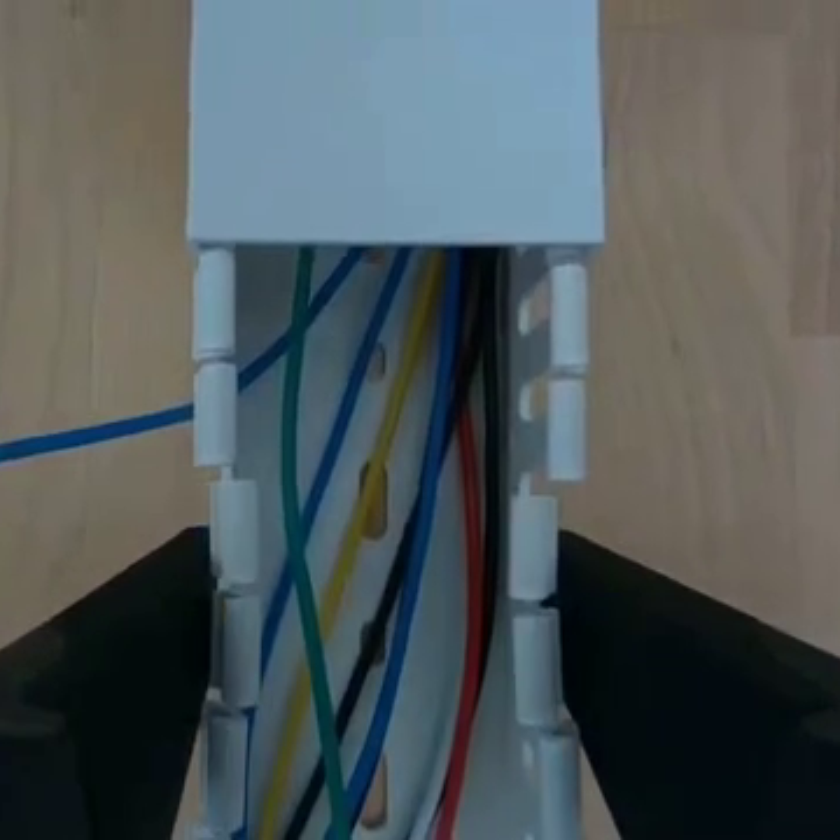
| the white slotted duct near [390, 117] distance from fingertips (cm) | 5.9 |
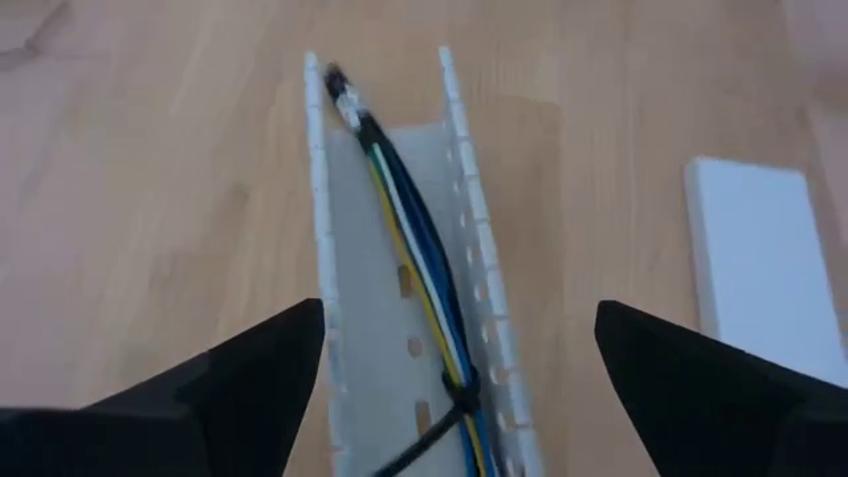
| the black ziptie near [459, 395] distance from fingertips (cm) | 5.5 |
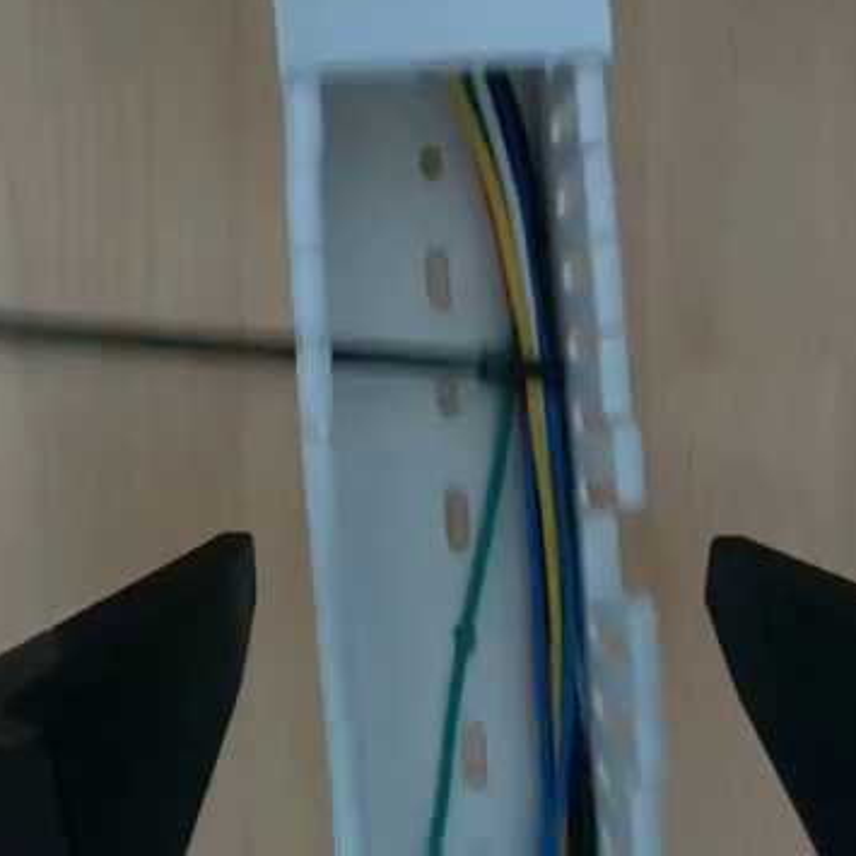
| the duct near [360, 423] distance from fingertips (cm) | 6.3 |
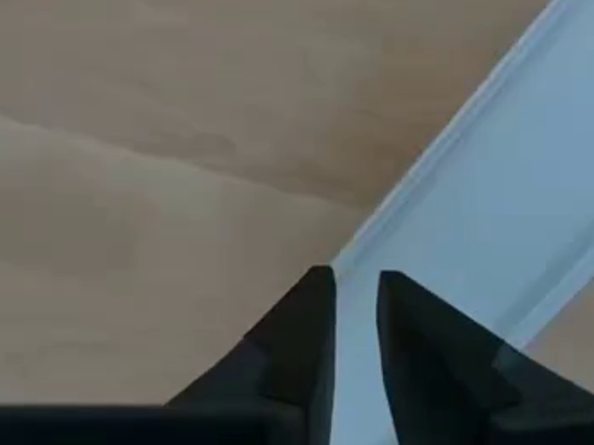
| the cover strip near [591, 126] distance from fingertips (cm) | 7.7 |
